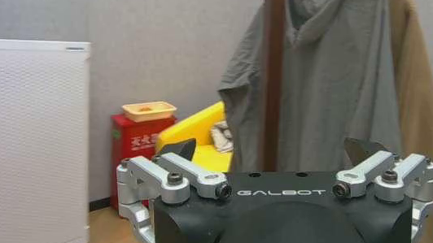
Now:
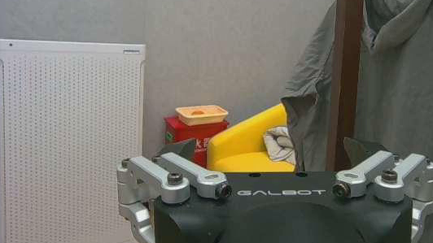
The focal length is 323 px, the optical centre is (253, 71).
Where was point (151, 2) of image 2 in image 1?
out of view
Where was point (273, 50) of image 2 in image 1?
[220, 47]
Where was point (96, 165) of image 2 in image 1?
[40, 165]
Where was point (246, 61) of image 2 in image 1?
[193, 58]
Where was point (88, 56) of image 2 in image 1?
[28, 54]
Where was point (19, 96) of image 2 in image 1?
out of view
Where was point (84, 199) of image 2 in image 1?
[26, 200]
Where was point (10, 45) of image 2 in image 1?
out of view
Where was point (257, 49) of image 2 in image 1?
[204, 46]
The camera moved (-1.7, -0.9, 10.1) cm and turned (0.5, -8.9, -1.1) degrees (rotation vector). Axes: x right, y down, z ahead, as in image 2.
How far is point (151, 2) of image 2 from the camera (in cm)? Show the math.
Same point in image 1: out of view, so can't triangulate
Depth by eye: about 187.6 cm
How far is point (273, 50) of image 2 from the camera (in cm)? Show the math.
Same point in image 1: (220, 47)
Lens distortion: small
Without the rotation = (220, 47) rotated by (-0.5, 8.9, 1.1) degrees = (271, 50)
Parallax in x = 271 - 273 = -2 px, too small to triangulate
Depth by eye: about 237.0 cm
